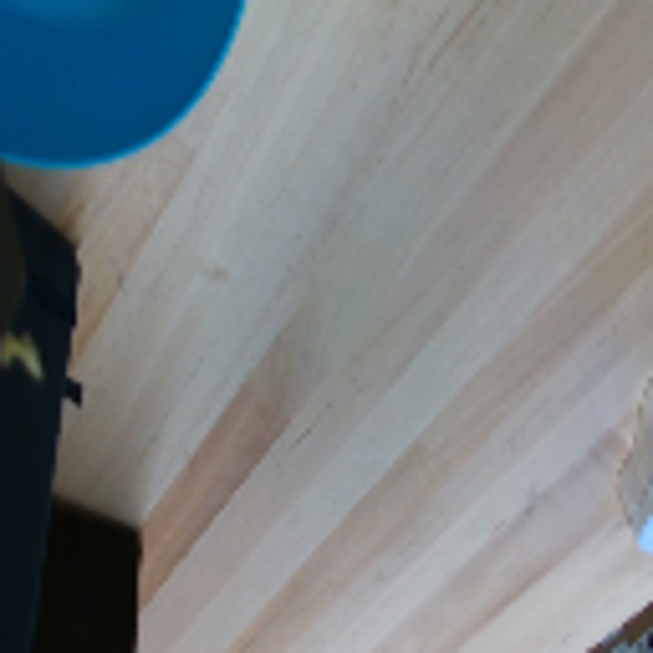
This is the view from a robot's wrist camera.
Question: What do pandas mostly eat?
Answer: Pandas mostly eat bamboo.

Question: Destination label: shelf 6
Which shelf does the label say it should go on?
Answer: Shelf 6

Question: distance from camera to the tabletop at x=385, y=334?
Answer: Around 29.4 centimetres

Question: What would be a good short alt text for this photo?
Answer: A blurry view of a light wooden surface with a blue rounded object in the corner.

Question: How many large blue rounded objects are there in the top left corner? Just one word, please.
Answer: One

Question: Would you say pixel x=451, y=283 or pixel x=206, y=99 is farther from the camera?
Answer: Pixel x=451, y=283

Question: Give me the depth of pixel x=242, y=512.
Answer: Around 34.1 centimetres

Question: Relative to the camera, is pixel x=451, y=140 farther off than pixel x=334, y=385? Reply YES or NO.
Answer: NO

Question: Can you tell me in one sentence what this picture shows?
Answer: A pale wooden surface made of diagonal strips, with part of a round blue object at the top left, something dark along the left edge, and bits of other objects at the right edge.

